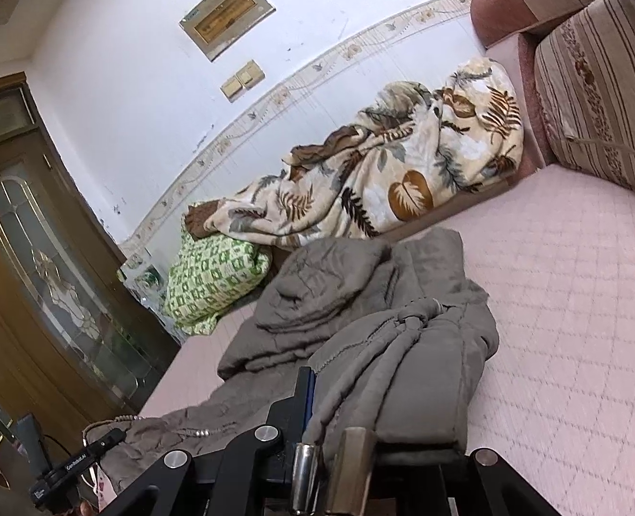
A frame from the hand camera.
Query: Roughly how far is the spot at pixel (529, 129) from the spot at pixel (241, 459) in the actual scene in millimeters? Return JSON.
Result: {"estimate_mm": 833}
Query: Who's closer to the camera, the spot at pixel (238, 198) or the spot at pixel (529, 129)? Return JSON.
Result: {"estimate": "spot at pixel (529, 129)"}
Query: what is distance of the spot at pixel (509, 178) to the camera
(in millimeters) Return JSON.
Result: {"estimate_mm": 592}
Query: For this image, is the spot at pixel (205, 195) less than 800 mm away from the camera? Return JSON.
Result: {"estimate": false}
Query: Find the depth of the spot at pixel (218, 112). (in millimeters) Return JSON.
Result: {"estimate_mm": 1015}
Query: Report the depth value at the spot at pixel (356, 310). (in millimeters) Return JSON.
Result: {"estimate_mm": 436}
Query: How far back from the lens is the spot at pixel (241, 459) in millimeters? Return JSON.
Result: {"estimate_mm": 60}
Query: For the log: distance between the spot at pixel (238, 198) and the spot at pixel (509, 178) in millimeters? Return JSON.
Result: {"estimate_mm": 849}
